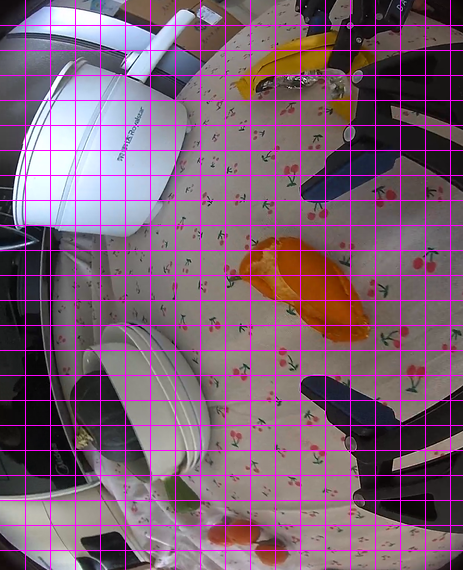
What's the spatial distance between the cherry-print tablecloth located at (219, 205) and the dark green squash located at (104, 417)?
around 21.2 centimetres
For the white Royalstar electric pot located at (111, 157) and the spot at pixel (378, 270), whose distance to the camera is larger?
the white Royalstar electric pot located at (111, 157)
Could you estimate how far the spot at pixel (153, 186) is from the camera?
around 22.5 centimetres
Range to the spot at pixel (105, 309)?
around 32.2 centimetres
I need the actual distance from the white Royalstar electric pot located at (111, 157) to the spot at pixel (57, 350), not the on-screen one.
around 25.9 centimetres
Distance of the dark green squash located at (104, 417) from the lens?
around 15.0 centimetres
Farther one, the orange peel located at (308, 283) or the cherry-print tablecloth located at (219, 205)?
the cherry-print tablecloth
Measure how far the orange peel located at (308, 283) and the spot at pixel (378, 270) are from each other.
around 4.3 centimetres
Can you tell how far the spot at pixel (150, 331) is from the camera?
around 20.3 centimetres
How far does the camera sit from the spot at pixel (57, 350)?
around 24.2 centimetres
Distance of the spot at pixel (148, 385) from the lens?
around 16.4 centimetres
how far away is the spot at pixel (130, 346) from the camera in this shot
around 19.3 centimetres
